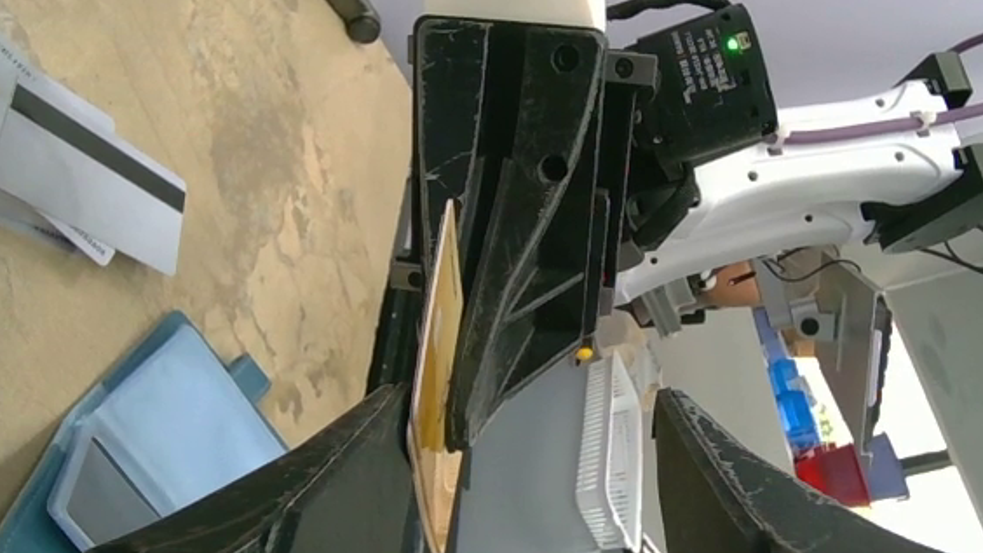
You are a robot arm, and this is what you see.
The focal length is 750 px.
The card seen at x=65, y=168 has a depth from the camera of 29.9 centimeters.
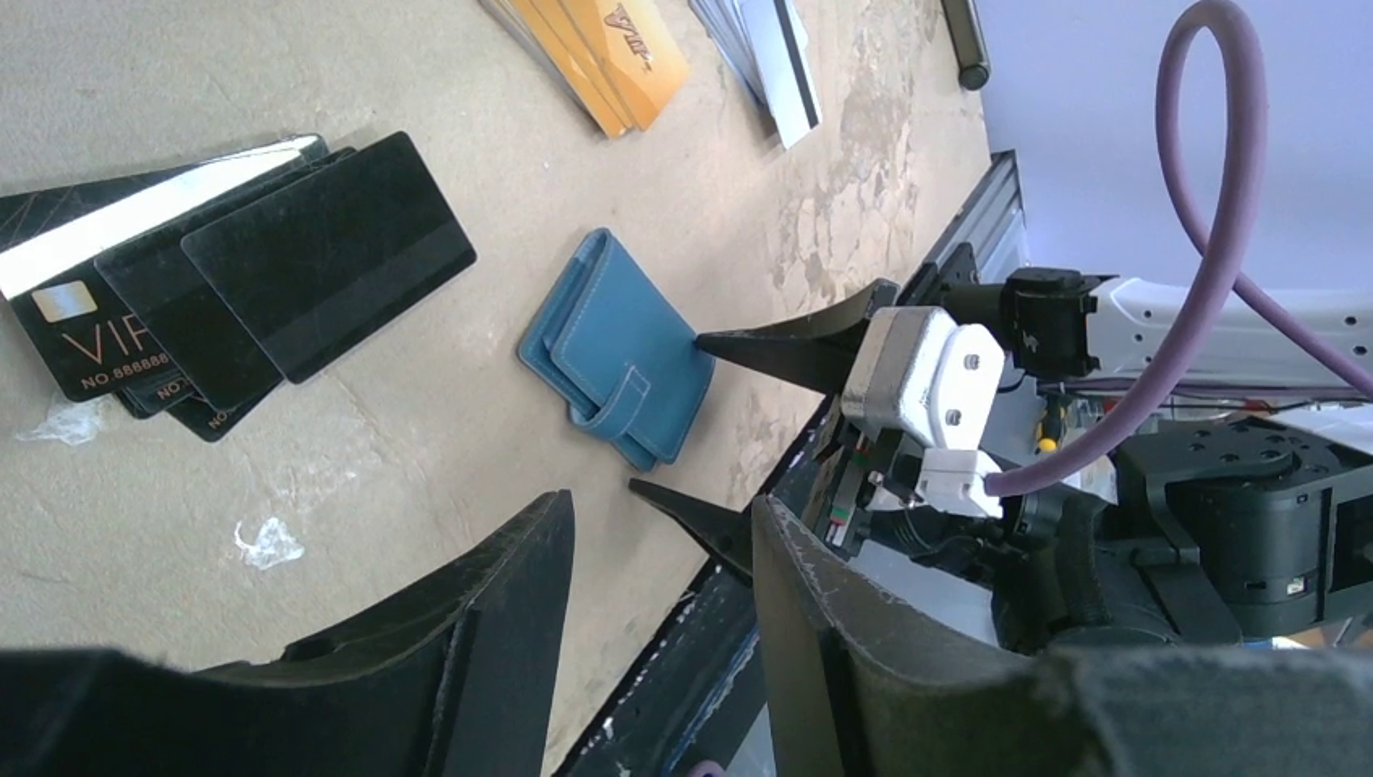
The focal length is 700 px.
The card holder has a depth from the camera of 33.2 centimeters.
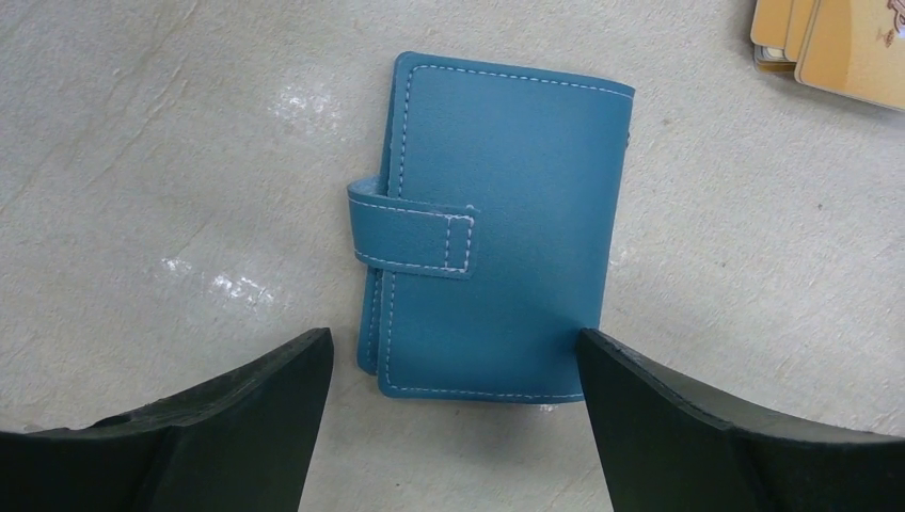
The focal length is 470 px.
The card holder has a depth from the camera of 13.9 centimeters.
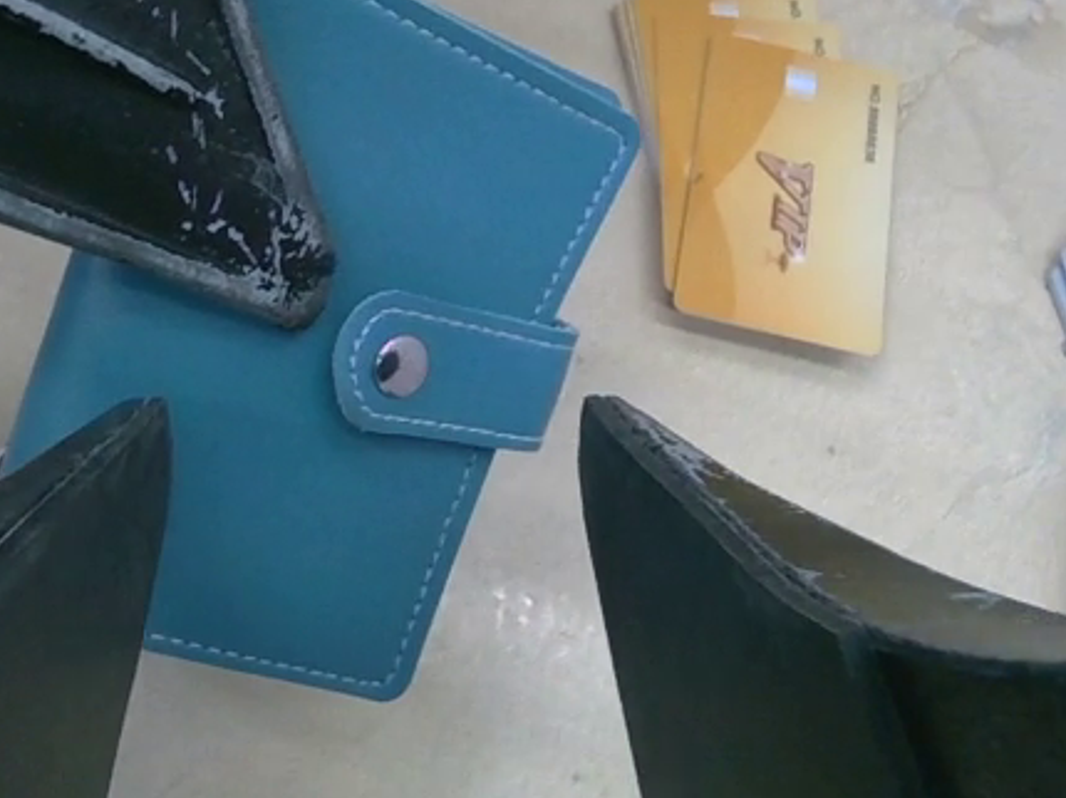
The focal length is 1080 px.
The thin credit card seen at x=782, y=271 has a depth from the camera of 27.9 centimeters.
